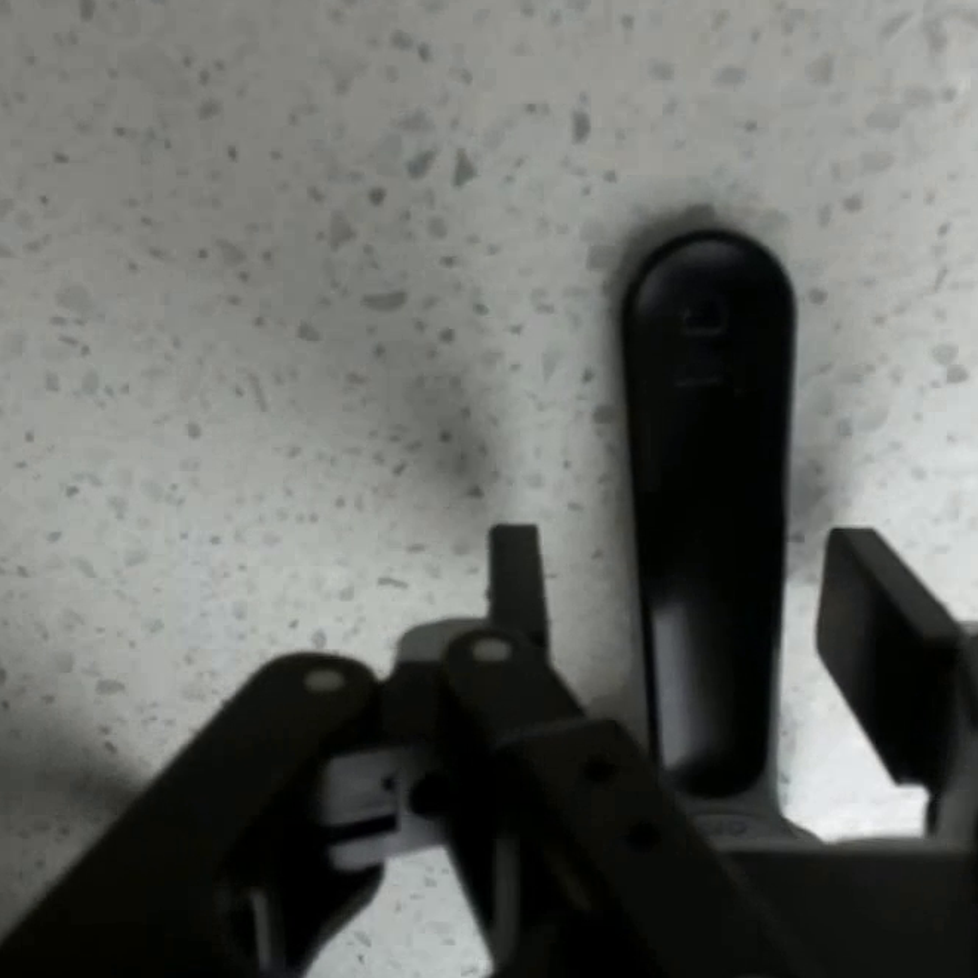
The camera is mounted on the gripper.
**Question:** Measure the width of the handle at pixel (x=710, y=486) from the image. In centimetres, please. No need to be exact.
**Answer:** 2 cm

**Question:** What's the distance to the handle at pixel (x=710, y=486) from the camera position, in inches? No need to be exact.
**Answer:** 6 in

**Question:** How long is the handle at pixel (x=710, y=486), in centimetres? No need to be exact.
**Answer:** 9 cm

